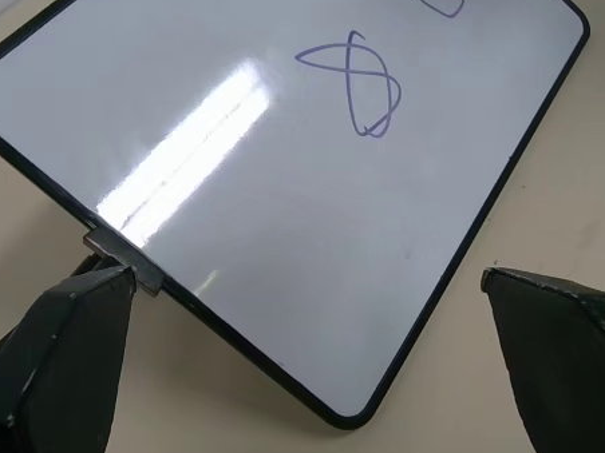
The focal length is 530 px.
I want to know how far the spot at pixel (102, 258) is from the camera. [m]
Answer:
0.177 m
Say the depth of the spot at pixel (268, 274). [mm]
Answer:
197 mm
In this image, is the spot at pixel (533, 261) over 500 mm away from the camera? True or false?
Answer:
False
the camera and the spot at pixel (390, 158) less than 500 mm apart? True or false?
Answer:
True
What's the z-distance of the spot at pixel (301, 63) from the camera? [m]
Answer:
0.229 m
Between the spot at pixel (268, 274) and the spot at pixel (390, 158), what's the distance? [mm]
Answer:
78 mm
